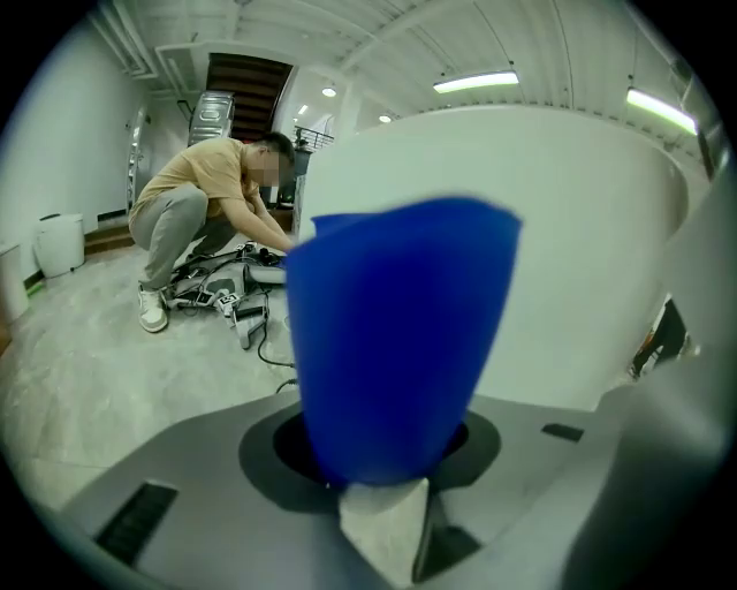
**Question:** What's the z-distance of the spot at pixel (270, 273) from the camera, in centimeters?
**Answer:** 67.1 cm

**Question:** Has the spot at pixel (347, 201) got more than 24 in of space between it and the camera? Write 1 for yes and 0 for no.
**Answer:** 0

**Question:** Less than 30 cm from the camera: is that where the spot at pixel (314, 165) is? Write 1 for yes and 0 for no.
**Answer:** 0

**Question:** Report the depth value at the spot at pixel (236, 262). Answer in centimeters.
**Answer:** 58.8 cm

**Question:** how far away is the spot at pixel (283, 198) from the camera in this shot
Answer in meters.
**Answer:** 2.413 m

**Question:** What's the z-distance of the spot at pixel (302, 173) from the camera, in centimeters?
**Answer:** 233.3 cm

